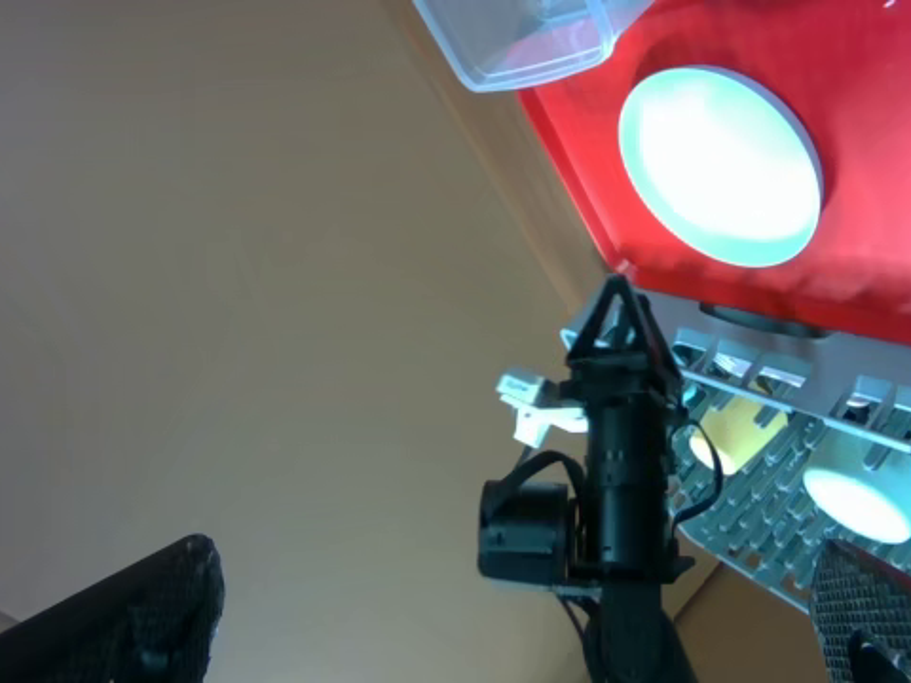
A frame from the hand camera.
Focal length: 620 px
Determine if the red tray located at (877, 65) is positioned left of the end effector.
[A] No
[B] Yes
A
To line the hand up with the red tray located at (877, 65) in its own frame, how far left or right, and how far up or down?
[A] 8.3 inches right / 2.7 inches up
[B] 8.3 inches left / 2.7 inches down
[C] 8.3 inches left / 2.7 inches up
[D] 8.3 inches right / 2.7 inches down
A
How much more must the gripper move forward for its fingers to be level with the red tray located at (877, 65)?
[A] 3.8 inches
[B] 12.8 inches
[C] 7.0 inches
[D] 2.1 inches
B
